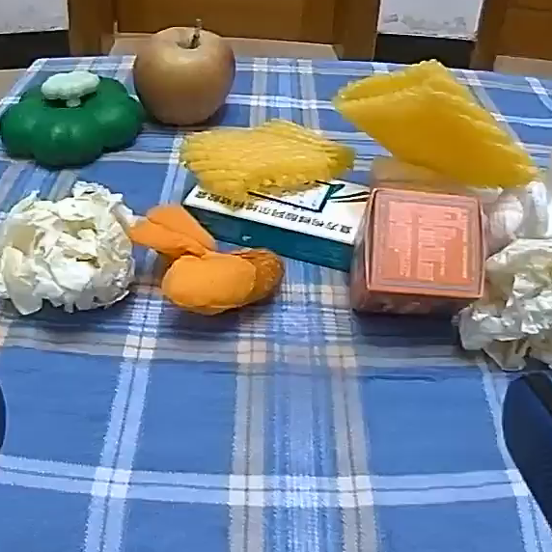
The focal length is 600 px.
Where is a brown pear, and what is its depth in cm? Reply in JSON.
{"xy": [182, 73], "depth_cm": 37.1}
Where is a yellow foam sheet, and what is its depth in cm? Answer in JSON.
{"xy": [435, 125], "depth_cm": 25.3}
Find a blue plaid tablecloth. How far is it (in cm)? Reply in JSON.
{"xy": [266, 483], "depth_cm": 19.2}
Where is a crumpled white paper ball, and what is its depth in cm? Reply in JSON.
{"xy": [58, 262], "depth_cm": 22.8}
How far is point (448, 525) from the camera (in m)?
0.178
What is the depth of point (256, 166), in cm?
29.4
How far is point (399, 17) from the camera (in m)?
1.817
